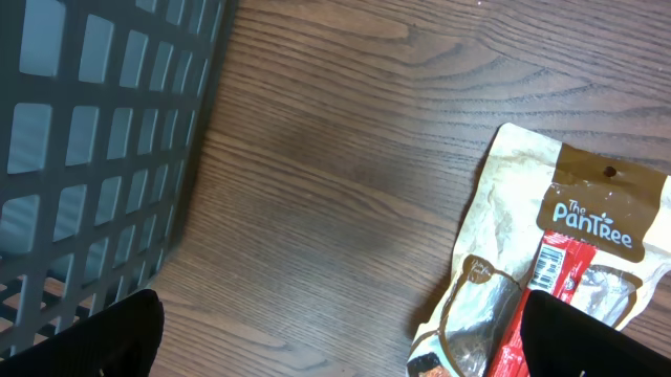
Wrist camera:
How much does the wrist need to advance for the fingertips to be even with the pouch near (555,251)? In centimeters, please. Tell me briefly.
Still 12 cm.
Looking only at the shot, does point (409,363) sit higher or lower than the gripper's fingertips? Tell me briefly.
In the shot, point (409,363) appears lower than the gripper's fingertips.
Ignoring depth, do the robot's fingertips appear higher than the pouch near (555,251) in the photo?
No.
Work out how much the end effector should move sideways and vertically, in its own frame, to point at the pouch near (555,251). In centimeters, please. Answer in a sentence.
Move the gripper 15 cm right and 7 cm down.
